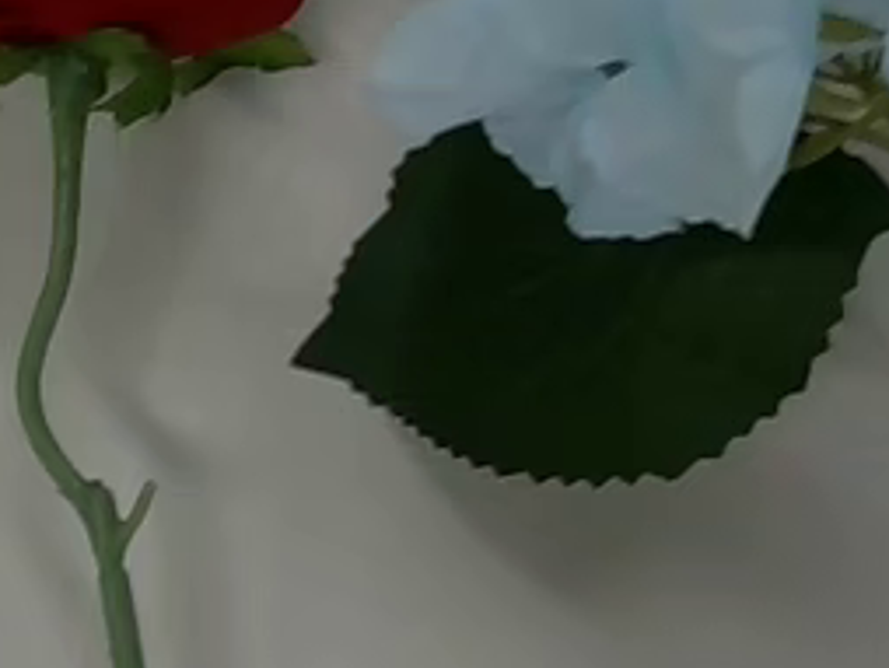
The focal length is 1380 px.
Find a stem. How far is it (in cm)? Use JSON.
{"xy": [75, 92], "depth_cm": 25.0}
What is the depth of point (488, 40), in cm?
21.7
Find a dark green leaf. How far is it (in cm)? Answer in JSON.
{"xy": [477, 309], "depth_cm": 26.6}
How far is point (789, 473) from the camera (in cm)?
27.3
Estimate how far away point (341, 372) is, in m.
0.275
